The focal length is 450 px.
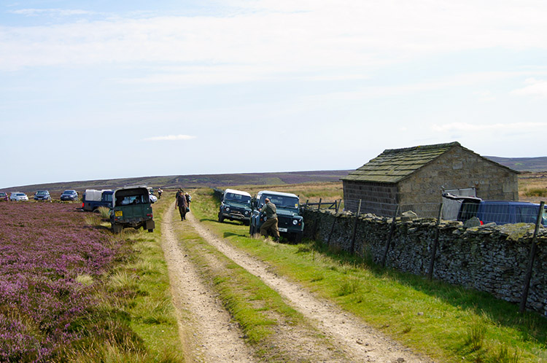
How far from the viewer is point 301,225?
21875 mm

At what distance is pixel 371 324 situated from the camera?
28.5 feet

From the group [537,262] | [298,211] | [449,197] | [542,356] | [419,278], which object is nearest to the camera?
[542,356]

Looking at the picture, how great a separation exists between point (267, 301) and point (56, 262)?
7.12m

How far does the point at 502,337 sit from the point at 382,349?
2.10m

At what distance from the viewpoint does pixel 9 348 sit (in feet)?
22.4

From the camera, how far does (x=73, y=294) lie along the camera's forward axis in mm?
9953

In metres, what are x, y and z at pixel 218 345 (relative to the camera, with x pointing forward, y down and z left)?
(7.92, 2.88, 0.97)

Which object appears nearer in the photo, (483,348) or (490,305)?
(483,348)

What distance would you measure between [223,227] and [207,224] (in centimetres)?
205

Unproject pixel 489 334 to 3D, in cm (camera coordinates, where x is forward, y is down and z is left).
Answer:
(767, 260, -367)

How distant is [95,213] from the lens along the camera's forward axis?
114ft

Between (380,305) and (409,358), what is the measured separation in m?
2.72

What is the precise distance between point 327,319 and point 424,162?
1579cm

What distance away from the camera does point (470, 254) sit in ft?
36.7

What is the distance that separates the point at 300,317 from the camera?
29.4 feet

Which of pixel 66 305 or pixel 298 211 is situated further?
pixel 298 211

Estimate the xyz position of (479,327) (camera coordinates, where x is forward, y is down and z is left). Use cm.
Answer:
(749, 243, -343)

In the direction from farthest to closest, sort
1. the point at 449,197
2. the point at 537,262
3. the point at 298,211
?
1. the point at 298,211
2. the point at 449,197
3. the point at 537,262

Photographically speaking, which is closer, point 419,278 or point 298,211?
point 419,278

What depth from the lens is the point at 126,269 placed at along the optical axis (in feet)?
43.0

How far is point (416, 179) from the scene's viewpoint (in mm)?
22500

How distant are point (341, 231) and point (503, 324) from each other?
37.4ft
